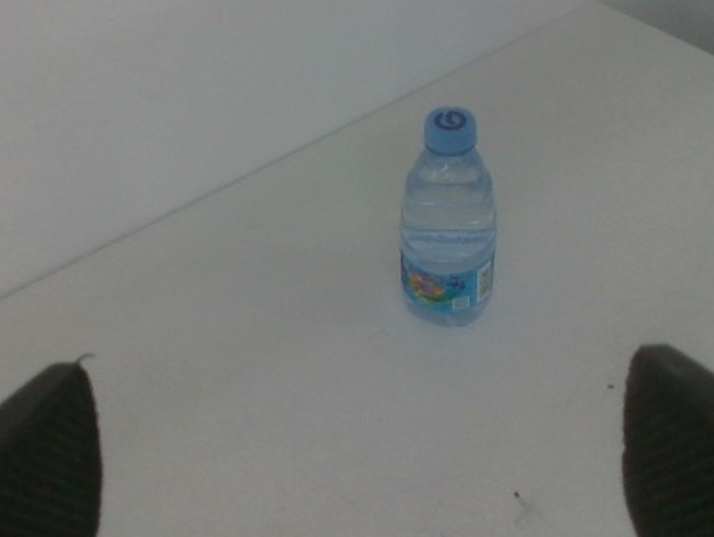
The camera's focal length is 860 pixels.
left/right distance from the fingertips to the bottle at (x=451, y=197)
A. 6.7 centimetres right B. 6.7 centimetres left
A
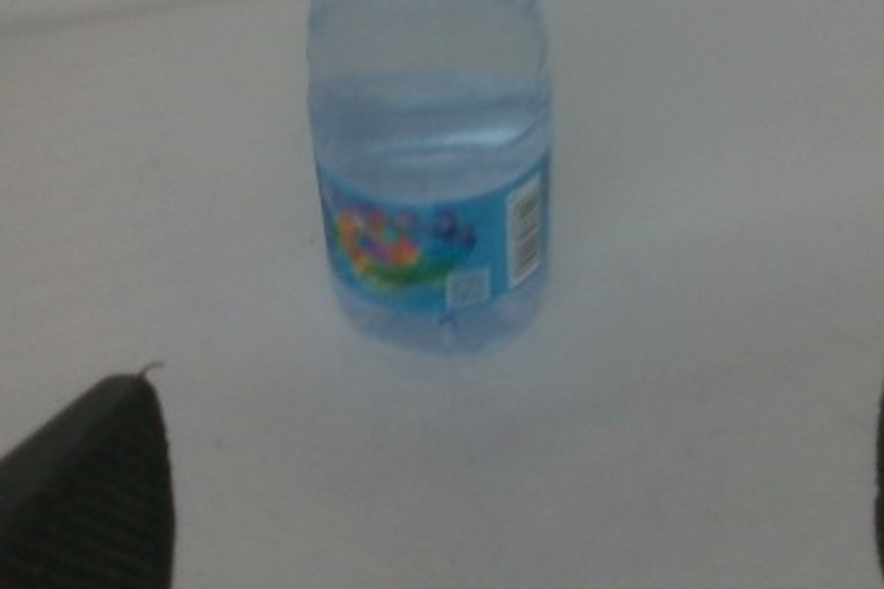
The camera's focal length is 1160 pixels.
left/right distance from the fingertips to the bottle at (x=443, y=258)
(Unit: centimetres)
1.4 centimetres left
